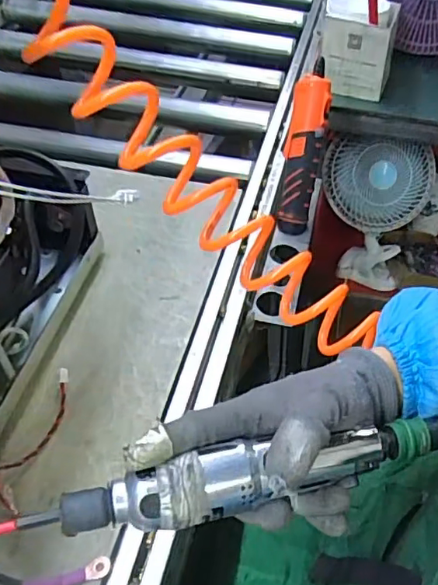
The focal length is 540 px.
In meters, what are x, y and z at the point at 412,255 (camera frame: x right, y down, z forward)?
(0.440, -0.081, 1.152)

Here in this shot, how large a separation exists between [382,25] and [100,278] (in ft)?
1.797

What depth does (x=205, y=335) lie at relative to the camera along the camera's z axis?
1.905 feet

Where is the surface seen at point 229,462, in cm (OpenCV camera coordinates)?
(0.8, 9.7, 29.9)

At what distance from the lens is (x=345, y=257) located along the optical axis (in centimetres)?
115.3

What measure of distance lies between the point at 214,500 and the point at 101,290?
1.234 ft

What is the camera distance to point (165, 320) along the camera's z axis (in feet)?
1.945

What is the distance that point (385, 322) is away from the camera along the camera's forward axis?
0.385m

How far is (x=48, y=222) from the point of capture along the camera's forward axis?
2.055 ft

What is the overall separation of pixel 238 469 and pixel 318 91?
52.7cm

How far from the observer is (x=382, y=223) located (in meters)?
1.035

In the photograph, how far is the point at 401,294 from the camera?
0.388 meters

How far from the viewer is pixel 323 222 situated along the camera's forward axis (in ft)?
3.791

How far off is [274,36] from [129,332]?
77.4 cm

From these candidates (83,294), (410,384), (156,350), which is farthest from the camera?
(83,294)

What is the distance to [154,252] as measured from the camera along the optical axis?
664 millimetres

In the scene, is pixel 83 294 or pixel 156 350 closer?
pixel 156 350

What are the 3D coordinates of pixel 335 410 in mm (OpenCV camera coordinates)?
(67, 67, 290)

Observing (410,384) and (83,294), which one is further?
(83,294)

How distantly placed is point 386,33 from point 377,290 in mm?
516

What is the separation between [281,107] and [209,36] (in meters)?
0.330

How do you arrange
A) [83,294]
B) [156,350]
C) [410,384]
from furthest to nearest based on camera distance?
1. [83,294]
2. [156,350]
3. [410,384]
